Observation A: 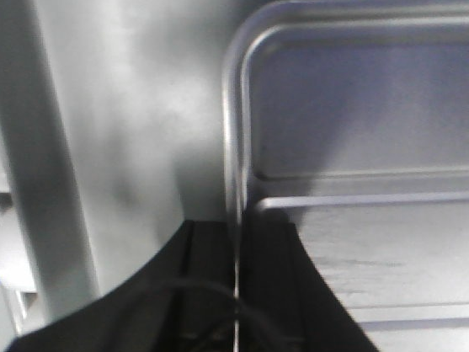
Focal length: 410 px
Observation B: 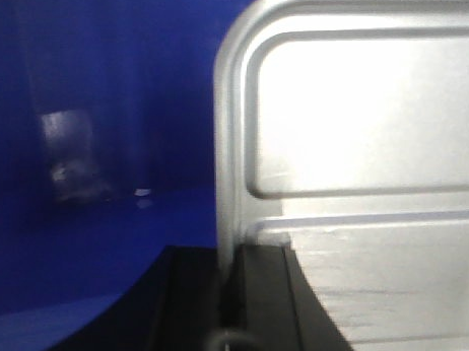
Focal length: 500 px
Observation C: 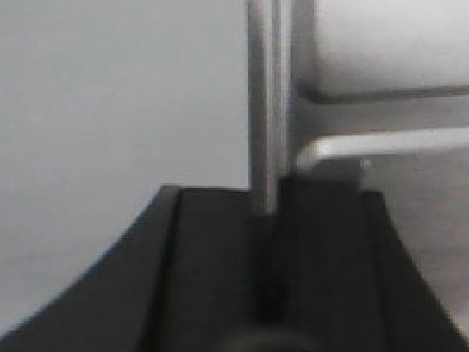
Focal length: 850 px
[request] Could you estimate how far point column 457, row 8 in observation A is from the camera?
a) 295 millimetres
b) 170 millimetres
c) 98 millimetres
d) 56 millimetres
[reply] c
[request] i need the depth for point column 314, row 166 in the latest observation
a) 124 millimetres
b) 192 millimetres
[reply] a
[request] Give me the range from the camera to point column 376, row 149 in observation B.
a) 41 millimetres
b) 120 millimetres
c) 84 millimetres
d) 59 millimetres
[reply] b
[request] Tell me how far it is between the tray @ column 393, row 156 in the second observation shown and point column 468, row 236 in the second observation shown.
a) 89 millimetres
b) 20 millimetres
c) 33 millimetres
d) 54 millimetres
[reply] c
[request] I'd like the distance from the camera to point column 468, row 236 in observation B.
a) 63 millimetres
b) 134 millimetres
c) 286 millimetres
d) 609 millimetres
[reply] b
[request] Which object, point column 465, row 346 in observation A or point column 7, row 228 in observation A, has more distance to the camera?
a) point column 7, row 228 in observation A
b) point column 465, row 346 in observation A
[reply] b
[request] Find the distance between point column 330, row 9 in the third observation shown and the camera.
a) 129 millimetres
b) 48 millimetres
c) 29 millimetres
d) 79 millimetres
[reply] a
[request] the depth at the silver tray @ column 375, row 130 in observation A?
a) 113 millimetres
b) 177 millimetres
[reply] a
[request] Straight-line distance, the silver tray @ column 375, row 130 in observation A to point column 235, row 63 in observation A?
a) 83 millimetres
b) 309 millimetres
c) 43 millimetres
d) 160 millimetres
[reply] c
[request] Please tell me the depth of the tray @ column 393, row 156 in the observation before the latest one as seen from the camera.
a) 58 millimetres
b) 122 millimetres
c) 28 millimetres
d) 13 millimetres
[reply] b
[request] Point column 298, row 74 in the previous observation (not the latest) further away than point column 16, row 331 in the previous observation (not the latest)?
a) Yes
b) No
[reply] b
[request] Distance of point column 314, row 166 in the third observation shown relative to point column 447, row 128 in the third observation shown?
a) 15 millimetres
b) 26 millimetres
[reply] b
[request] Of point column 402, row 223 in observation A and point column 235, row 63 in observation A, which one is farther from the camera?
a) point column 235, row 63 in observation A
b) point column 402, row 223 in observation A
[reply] b
